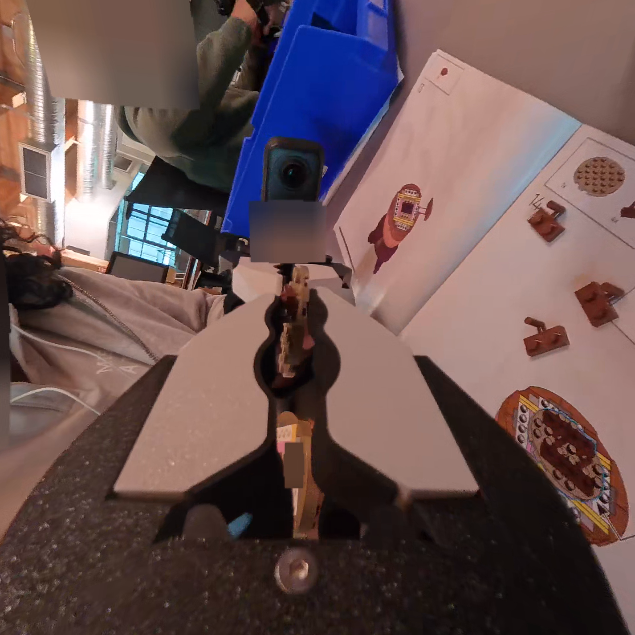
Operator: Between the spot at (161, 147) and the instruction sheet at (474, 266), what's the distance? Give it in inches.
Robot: 41
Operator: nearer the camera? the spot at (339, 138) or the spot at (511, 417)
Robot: spot at (511, 417)
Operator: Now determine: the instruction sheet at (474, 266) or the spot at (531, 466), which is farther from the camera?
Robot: instruction sheet at (474, 266)
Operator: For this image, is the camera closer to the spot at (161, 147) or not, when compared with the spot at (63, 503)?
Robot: No.
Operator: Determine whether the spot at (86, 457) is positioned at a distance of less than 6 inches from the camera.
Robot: Yes.
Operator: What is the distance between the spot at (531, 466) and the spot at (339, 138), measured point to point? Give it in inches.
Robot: 15
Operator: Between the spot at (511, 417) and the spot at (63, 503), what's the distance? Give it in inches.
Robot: 7
